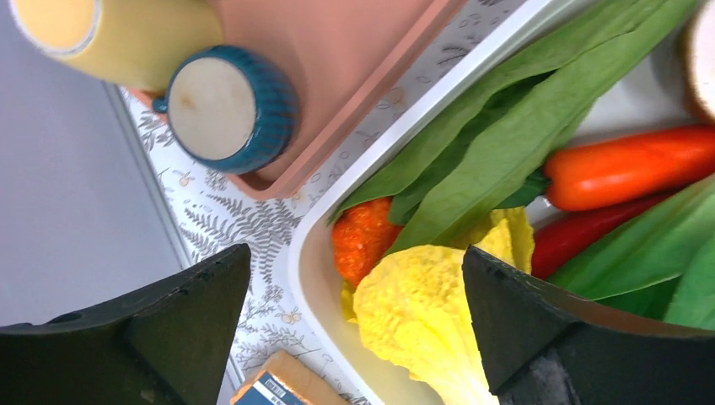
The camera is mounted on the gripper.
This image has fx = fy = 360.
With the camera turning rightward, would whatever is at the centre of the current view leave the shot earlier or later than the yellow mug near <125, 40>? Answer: later
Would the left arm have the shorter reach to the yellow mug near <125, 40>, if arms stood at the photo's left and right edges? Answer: yes
